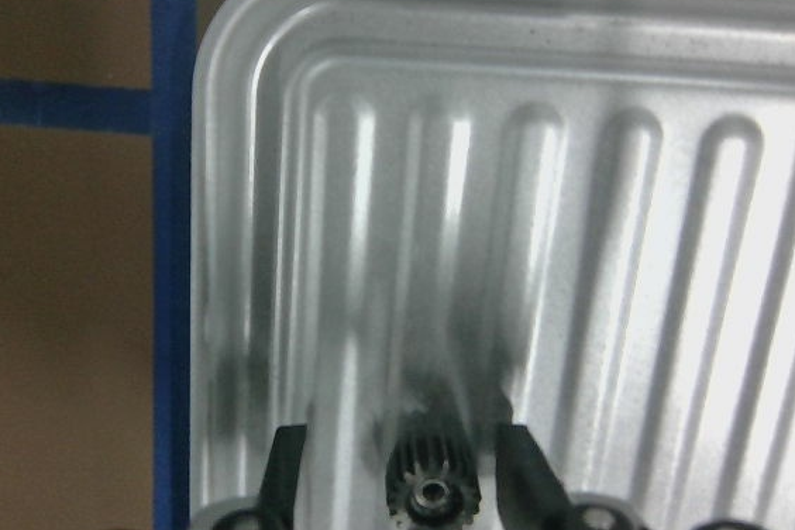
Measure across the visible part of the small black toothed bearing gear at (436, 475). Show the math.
Actual size ≈ 2.1 cm
Endpoints: (385, 481), (476, 472)
Size in pixels = √((476 - 385)² + (481 - 472)²) = 91 px
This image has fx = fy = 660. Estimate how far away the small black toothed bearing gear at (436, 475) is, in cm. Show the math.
Distance from the camera = focal length · actual size / size in pixels = 660 · 2.1 / 91 = 15.2 cm
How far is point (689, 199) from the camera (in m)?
0.139
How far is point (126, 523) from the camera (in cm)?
17.3
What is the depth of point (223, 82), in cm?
13.7
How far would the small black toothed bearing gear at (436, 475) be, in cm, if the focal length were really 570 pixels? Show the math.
Distance from the camera = focal length · actual size / size in pixels = 570 · 2.1 / 91 = 13.2 cm
